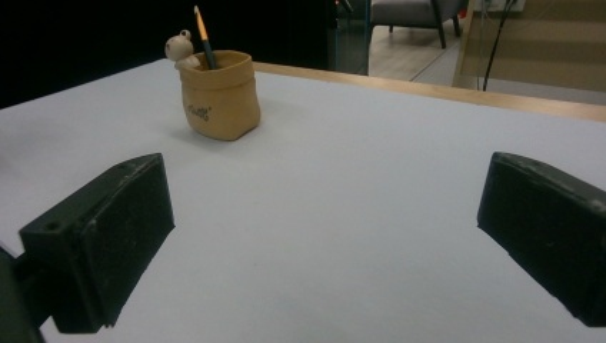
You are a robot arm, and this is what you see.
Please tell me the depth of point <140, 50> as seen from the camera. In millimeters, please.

1252

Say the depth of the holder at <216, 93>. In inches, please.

11.9

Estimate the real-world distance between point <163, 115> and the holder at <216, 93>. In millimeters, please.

144

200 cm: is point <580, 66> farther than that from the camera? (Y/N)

N

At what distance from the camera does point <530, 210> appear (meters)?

0.073

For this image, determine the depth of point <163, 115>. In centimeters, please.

40.7

